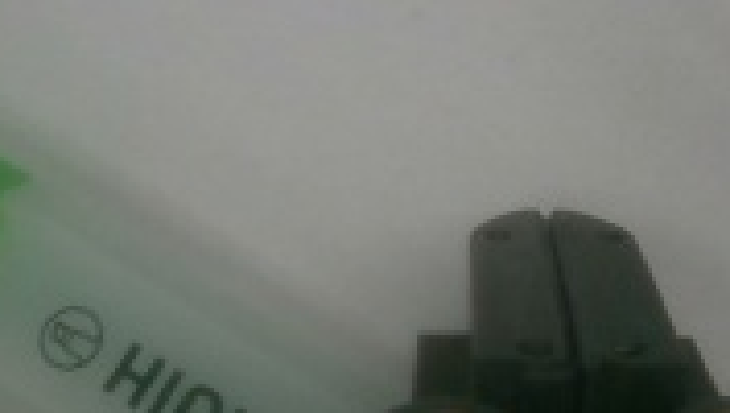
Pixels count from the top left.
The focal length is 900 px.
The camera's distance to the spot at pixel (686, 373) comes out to 75 millimeters.
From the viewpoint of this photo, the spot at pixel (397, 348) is 115 millimeters away.
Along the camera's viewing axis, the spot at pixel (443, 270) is 117 millimeters out.
